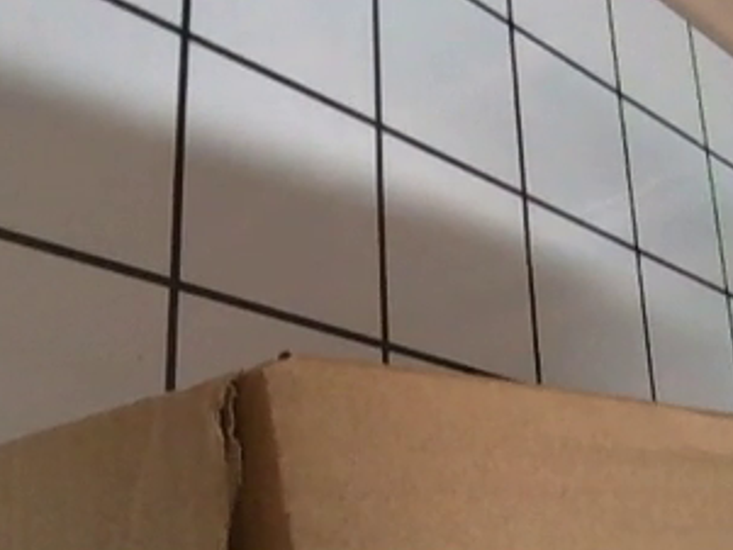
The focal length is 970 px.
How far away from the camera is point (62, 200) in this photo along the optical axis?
301 mm

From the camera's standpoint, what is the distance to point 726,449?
0.20 metres

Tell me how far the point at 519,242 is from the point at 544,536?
0.33 metres

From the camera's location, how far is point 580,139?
544mm

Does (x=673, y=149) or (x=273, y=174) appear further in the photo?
(x=673, y=149)

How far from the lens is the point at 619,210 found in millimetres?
552

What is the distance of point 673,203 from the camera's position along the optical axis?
600 millimetres

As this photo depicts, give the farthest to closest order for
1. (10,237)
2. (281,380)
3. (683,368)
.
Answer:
1. (683,368)
2. (10,237)
3. (281,380)

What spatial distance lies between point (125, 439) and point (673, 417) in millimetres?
109

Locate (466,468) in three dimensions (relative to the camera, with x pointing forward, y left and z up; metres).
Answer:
(0.144, -0.015, -0.029)

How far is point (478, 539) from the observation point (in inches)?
5.58

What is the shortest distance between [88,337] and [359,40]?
0.666ft

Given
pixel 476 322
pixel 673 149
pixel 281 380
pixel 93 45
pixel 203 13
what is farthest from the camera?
pixel 673 149

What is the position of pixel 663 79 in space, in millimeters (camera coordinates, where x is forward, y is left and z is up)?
(640, -184, 121)

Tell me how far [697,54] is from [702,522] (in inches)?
21.92

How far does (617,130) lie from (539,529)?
1.495 feet

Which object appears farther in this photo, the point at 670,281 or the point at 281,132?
the point at 670,281

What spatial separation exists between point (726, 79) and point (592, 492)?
0.61 meters

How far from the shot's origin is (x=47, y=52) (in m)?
0.32

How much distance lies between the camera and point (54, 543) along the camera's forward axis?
0.495 ft

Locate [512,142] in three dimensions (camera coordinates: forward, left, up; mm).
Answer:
(496, -71, 64)

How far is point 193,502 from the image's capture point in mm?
126

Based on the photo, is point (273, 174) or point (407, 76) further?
point (407, 76)
